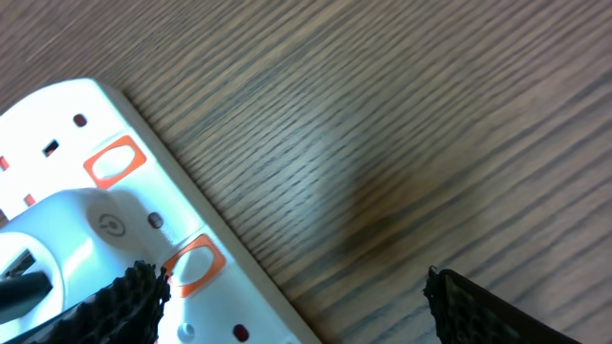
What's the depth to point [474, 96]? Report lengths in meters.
0.134 m.
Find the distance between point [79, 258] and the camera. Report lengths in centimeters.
9.2 cm.
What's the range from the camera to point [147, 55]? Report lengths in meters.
0.157 m.
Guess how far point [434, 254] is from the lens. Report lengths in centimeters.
13.3 cm.
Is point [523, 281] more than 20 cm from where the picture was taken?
No.
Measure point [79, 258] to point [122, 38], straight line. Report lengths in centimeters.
11.9 cm.
